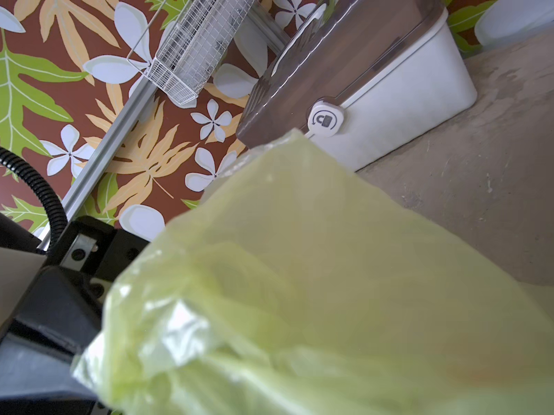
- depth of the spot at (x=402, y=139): 38 centimetres
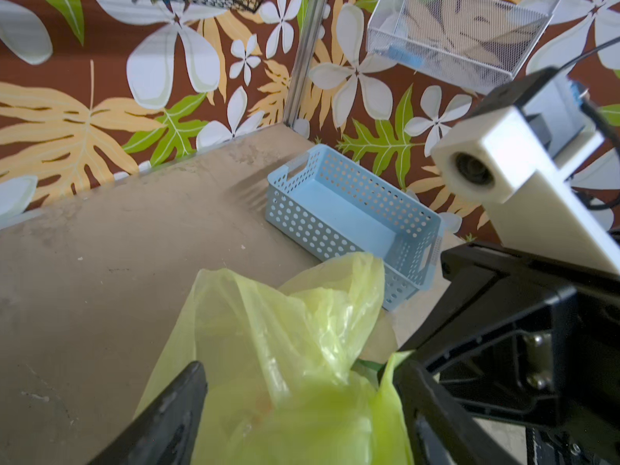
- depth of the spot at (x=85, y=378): 26 centimetres
